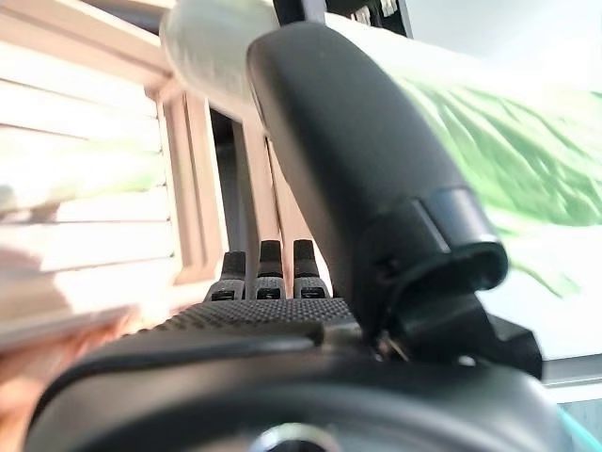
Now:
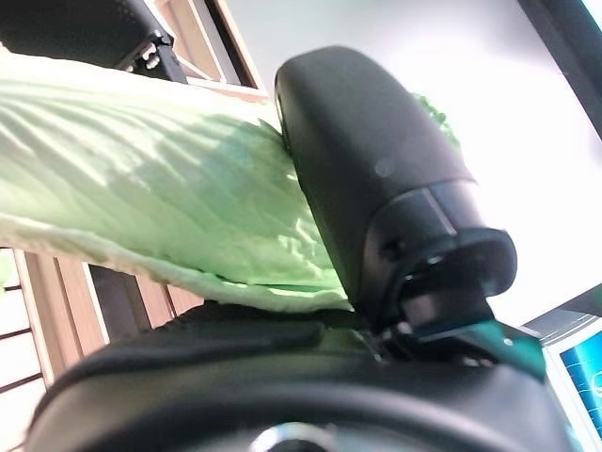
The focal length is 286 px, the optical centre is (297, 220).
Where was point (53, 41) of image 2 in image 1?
out of view
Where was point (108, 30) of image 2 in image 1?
out of view
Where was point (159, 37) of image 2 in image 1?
out of view
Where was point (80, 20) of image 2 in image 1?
out of view
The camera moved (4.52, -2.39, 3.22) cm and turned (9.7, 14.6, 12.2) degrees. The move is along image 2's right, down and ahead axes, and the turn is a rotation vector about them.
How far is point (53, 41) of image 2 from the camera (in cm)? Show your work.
Match in image 1: out of view, so can't triangulate
Depth: about 16.4 cm
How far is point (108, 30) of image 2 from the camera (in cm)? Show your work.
Match in image 1: out of view, so can't triangulate
Depth: about 15.9 cm
